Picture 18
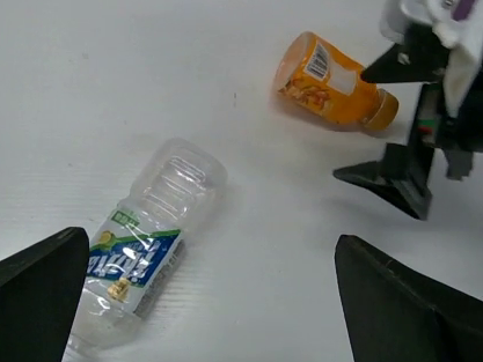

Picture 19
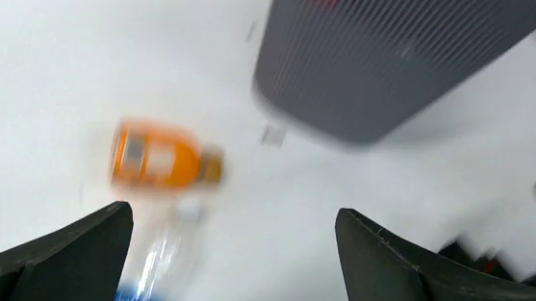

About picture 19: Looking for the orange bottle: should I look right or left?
left
